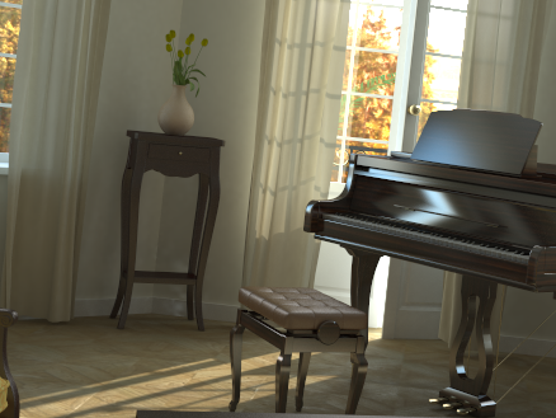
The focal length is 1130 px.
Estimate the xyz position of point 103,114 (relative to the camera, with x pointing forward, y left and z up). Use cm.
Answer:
(678, 102, 56)

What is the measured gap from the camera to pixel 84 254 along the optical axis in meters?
6.84

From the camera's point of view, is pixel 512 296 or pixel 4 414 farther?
pixel 512 296

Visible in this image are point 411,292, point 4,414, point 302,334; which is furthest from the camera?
point 411,292

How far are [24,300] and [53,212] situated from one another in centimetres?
52

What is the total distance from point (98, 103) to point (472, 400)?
2.87 meters

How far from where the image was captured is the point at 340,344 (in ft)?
15.1

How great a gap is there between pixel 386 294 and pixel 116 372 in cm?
196

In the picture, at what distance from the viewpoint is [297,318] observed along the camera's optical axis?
4.50 m

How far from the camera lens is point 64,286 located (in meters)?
6.56

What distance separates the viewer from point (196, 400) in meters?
5.22

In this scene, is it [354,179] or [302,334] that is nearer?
[302,334]

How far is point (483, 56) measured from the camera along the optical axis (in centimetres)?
652

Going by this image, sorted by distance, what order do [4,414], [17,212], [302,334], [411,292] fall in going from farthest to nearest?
[411,292]
[17,212]
[302,334]
[4,414]

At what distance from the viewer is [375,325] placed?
7267 mm

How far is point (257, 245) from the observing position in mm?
6808

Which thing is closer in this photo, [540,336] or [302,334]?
[302,334]

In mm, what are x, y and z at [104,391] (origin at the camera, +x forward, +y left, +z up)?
(5249, 766, -814)

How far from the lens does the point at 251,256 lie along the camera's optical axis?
22.6 feet

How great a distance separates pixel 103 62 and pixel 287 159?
47.8 inches

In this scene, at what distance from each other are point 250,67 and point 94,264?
1.50 meters

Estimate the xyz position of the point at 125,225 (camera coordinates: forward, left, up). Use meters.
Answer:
(6.80, 0.89, -0.09)

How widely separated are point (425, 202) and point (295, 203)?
166 cm
